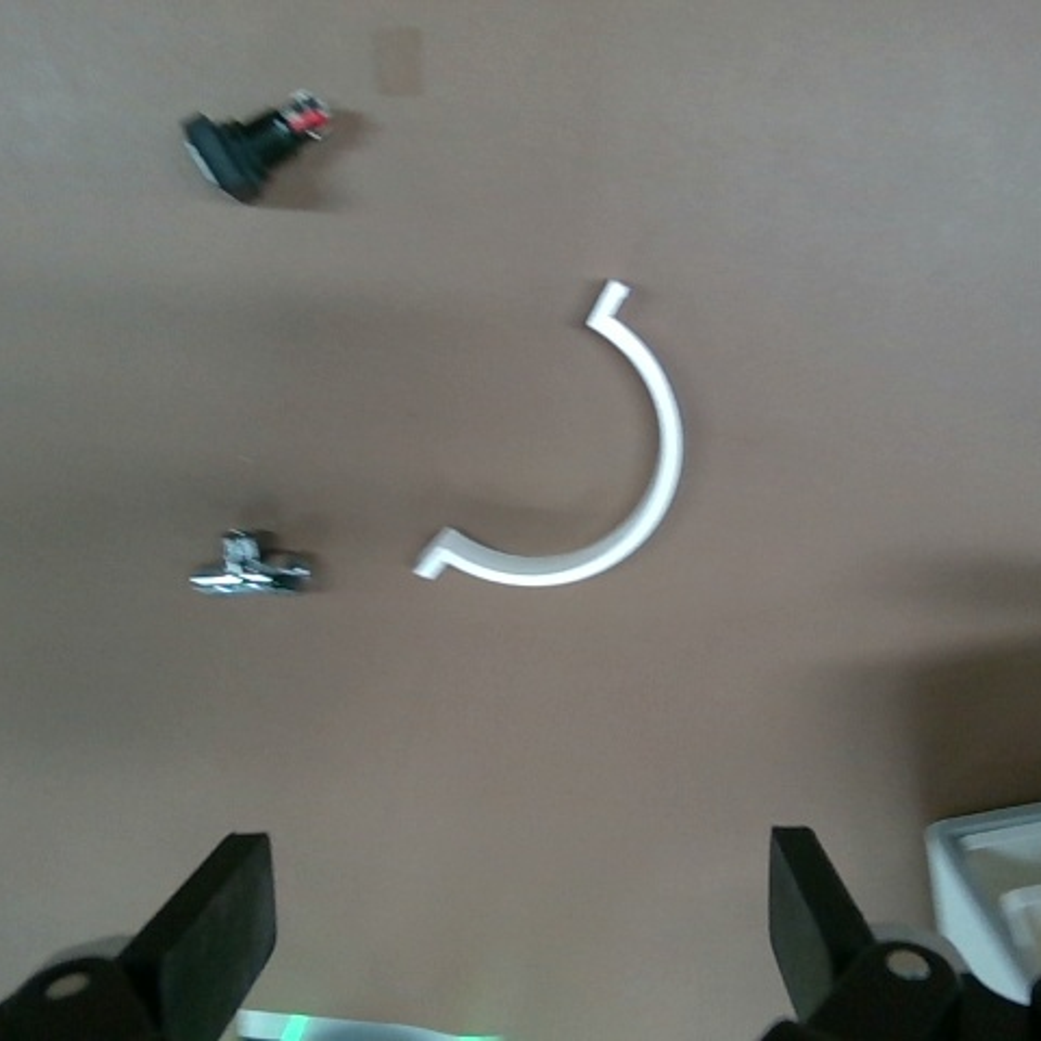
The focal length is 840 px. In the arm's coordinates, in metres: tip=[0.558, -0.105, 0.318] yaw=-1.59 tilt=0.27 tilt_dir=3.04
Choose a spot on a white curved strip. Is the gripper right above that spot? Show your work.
White curved strip: pixel (450, 551)
Spot straight below the gripper: (572, 433)
Error right in the image ≈ -0.072 m
Error up in the image ≈ -0.066 m
Image right, in the arm's axes = (cos(yaw), sin(yaw)) = (cos(-1.59), sin(-1.59)) = (-0.019, -1.000)
Image up, in the arm's axes = (-sin(yaw), cos(yaw)) = (1.000, -0.019)
Move = error right × image right + error up × image up = -0.072 × (-0.019, -1.000) + (-0.066) × (1.000, -0.019) = (-0.065, 0.073) m
Target = tip + move = (0.558, -0.105) + (-0.065, 0.073) = (0.493, -0.032) m
Distance to move = √((-0.065)² + 0.073²) = 0.098 m
Lined up (within 0.02 m)? 0.098 ≥ 0.02, so no
